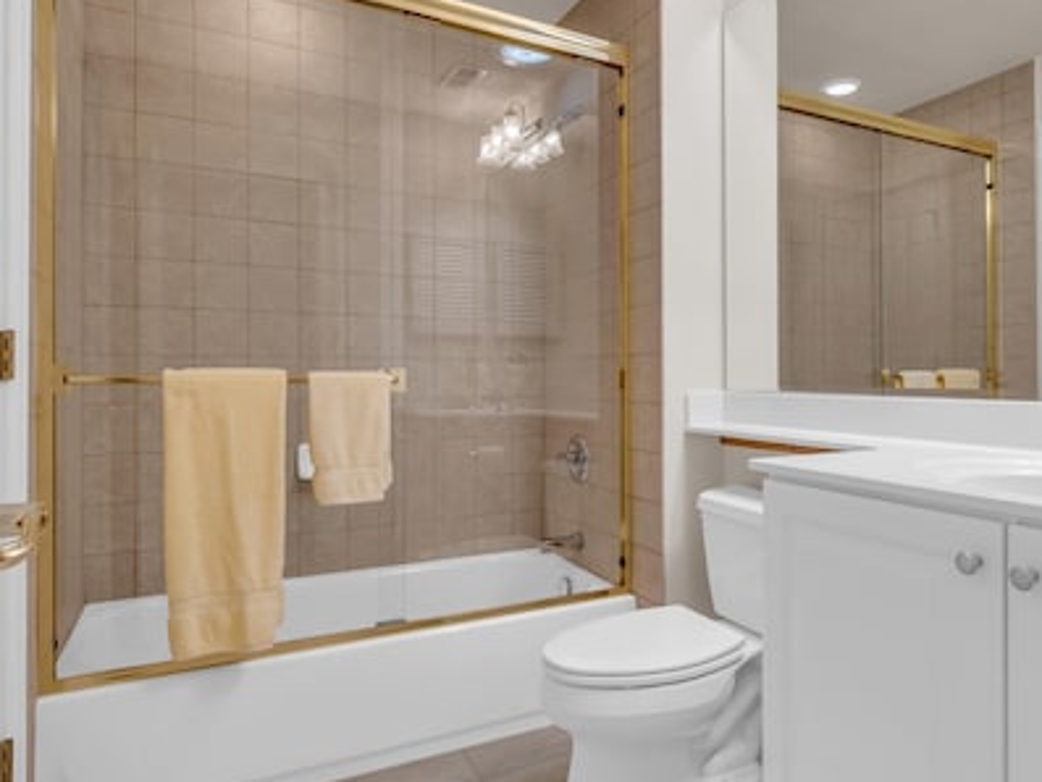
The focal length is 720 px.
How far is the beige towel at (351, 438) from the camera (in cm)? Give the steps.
Endpoints: (350, 370), (350, 505)
True size ≈ 37.1 cm
Size in pixels = 505 - 370 = 135 px
Depth = focal length · true size / size in pixels = 720 · 37.1 / 135 = 197.9 cm
